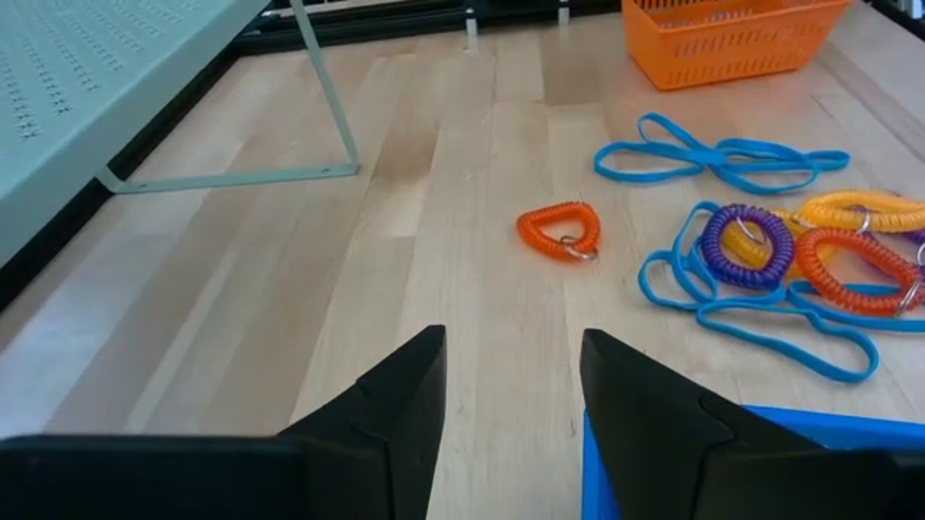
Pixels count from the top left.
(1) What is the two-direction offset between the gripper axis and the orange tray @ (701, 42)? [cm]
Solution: 18.0 right, 9.8 up
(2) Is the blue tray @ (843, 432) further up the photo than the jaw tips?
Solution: no
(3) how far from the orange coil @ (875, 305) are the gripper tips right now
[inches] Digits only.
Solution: 8.8
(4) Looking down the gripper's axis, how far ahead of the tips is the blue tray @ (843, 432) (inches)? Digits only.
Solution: 1.0
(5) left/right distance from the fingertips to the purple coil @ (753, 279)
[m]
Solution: 0.142 right
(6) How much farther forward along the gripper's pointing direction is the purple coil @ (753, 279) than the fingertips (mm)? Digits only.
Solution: 134
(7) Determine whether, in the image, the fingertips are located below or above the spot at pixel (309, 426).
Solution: above
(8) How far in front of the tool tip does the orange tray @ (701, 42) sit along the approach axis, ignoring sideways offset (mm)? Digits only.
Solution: 320
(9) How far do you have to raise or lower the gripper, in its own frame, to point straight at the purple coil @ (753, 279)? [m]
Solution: 0.035 down
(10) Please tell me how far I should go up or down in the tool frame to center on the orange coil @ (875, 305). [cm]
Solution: 4.0 down
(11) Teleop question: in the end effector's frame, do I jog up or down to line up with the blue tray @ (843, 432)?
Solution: down
